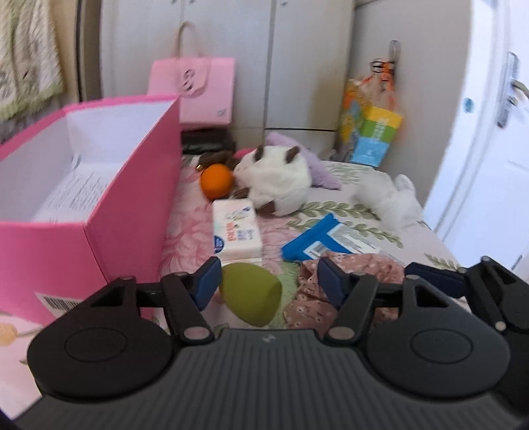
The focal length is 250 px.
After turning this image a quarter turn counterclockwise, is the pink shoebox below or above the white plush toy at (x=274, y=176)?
below

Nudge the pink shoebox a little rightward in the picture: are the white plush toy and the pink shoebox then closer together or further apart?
closer together

